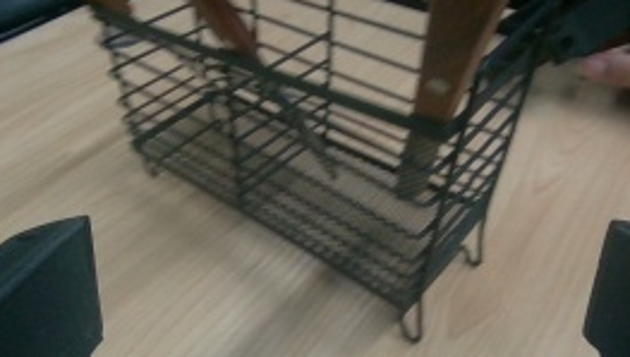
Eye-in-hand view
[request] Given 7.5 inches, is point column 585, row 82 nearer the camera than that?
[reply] no
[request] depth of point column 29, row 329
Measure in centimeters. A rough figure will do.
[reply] It's about 7 centimeters away.
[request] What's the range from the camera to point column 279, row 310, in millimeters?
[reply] Estimated at 267 millimeters.
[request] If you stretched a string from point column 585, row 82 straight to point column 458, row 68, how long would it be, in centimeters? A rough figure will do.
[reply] It's about 33 centimeters.
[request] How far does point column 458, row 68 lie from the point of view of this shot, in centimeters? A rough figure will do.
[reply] Depth: 15 centimeters.
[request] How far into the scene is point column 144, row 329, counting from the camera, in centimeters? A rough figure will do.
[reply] About 26 centimeters from the camera.
